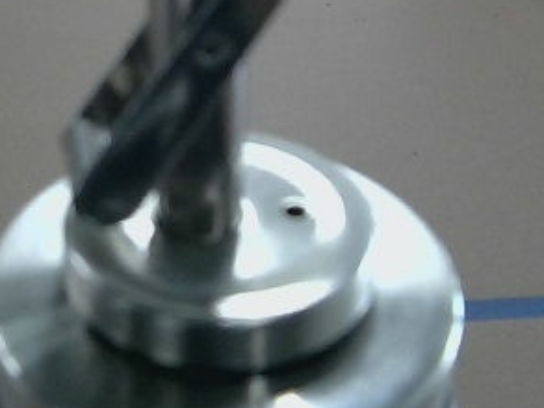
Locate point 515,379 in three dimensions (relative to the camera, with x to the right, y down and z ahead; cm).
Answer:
(8.0, 5.8, 30.9)

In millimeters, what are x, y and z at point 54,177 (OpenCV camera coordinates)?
(-97, -12, 376)

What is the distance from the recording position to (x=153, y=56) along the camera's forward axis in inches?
3.04

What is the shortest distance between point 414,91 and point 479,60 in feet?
0.179

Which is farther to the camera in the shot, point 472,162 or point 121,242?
point 472,162

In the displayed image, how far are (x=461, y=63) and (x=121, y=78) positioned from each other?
1.408 feet

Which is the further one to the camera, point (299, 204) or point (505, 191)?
point (505, 191)

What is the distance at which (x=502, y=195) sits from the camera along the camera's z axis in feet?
1.287

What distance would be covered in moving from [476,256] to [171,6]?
29.9 centimetres

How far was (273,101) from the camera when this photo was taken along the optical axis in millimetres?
442

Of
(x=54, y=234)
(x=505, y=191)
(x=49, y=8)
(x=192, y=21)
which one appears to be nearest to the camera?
(x=192, y=21)

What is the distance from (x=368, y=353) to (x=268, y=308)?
0.040 feet

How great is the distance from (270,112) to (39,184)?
0.125 metres

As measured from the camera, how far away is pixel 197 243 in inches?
3.37

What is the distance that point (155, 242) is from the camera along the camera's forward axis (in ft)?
0.281

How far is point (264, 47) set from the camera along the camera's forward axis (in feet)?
1.602

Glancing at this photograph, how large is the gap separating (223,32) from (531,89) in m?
0.421

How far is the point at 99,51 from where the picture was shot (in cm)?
47.4

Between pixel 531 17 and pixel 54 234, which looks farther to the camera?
pixel 531 17

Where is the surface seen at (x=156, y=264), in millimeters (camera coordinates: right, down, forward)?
(-11, 6, 83)

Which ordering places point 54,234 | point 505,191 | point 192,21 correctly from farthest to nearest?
1. point 505,191
2. point 54,234
3. point 192,21

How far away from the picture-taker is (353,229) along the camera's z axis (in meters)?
0.091

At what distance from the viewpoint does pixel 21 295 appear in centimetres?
8.9
